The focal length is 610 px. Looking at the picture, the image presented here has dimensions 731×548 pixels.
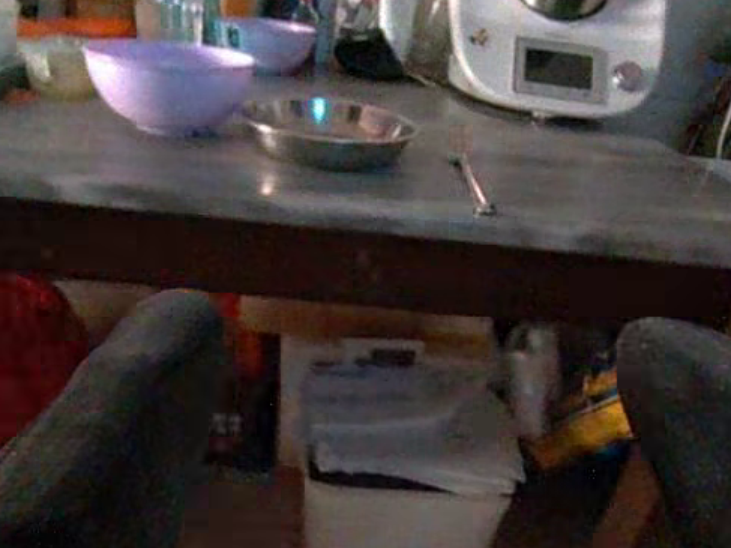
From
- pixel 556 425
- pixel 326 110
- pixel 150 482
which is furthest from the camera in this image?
pixel 556 425

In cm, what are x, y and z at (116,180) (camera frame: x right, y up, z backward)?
(-17.0, 6.3, -41.7)

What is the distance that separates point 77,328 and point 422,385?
517 millimetres

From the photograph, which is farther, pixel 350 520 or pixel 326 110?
pixel 350 520

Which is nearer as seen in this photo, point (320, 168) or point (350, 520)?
point (320, 168)

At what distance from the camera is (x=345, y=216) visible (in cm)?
42.1

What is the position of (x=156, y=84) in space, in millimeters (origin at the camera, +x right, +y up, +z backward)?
(-163, 147, -479)

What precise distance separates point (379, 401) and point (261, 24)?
57.7 cm

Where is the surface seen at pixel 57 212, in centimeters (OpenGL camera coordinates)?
(-21.2, 4.2, -42.3)

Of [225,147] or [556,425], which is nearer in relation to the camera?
[225,147]

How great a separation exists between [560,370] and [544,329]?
0.083m

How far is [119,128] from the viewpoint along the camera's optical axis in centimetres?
52.8

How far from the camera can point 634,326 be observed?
9.9 cm

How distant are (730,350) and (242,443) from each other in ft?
3.729

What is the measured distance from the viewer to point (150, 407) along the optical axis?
7.1 centimetres

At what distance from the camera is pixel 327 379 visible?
3.222 ft

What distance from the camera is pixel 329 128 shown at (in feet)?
1.846

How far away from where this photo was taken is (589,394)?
943 millimetres

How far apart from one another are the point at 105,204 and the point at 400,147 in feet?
0.755

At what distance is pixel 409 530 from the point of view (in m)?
0.918

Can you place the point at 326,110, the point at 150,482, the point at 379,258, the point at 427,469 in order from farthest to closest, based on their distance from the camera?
the point at 427,469, the point at 326,110, the point at 379,258, the point at 150,482

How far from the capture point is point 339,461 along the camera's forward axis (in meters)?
0.854

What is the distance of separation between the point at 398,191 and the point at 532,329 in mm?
692
